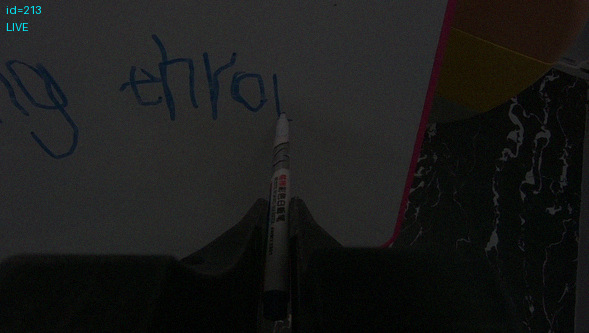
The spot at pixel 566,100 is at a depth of 44.8 centimeters.
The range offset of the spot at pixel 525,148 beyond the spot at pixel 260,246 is 31.6 centimeters.
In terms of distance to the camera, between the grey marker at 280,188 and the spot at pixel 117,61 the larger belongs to the spot at pixel 117,61.
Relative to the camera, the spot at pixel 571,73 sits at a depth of 46.7 centimeters.
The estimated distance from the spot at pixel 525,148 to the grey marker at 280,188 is 43.1 centimeters.
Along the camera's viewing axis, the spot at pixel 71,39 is 16.5 centimeters out.
